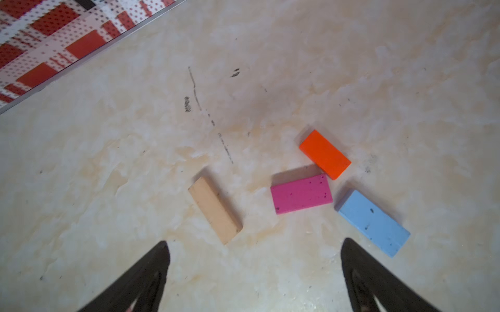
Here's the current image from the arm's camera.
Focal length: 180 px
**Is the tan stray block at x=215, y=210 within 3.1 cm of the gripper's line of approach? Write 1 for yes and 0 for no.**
0

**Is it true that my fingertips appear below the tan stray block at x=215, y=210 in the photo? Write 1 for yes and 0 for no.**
1

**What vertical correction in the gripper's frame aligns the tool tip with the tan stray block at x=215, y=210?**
5.8 cm down

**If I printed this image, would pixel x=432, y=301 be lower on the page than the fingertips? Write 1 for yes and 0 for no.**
1

